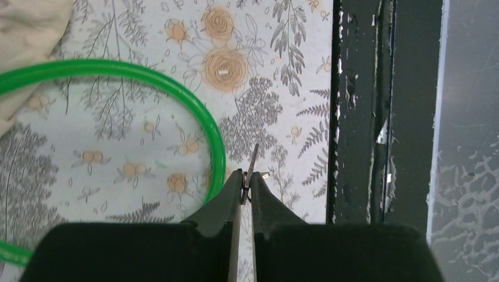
[request] How far do I shift left or right to line up with the beige cloth located at [33, 19]?
[reply] 6 in to the left
[request] Advance the TCP 9.2 in along its approach direction: would it remain short of the beige cloth located at [33, 19]?
[reply] No
